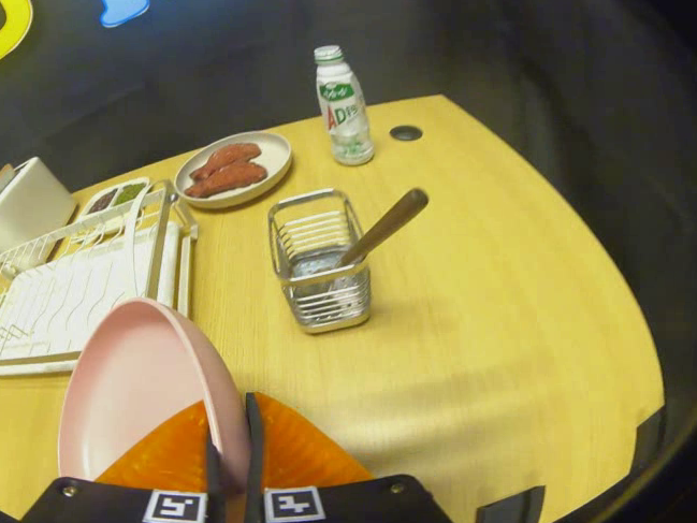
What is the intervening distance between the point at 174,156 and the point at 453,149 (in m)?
0.59

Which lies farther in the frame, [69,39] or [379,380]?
[69,39]

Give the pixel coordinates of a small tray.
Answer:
(111, 193)

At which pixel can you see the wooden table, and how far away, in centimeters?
(507, 309), 31.2 centimeters

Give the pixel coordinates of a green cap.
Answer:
(327,54)

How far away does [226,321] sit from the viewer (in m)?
0.35

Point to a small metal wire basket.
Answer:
(322, 261)

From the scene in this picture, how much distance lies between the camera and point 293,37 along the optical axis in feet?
1.77

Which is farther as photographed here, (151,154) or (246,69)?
(151,154)

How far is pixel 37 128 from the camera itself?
513 mm

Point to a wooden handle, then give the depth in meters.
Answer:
[389,226], 0.223 meters

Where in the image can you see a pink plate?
(138, 385)

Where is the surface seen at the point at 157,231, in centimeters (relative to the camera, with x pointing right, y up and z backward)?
(-20.6, 3.9, -34.2)

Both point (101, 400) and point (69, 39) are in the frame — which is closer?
point (101, 400)

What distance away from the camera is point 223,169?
1.768ft

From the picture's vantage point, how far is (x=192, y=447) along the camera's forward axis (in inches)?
3.49

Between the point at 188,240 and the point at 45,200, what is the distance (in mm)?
384

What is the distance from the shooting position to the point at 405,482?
0.07 m

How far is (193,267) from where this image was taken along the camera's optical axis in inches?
16.53

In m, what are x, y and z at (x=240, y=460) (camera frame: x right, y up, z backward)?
(-0.030, -0.075, -0.095)

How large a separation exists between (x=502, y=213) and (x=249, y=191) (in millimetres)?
344

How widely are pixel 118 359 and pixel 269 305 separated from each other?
0.591 feet

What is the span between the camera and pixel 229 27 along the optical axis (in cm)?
49.4
